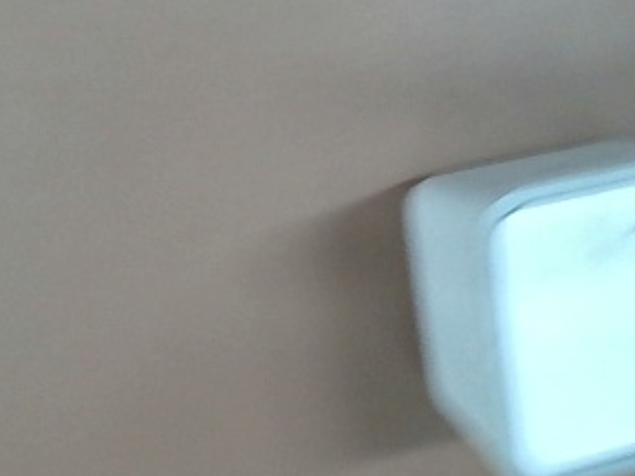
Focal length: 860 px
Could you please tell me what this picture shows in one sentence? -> A blurry, pale whitish object with rounded corners is partly in view against a plain brownish surface.
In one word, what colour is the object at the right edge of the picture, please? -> White
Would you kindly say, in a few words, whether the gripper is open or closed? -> Can't tell; no gripper visible.
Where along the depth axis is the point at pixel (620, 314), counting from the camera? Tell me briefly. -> It's 398 millimetres away.
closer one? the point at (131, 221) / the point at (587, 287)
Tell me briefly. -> The closer one is the point at (587, 287).
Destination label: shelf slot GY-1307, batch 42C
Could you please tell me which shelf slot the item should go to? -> The item should go to shelf slot GY-1307.
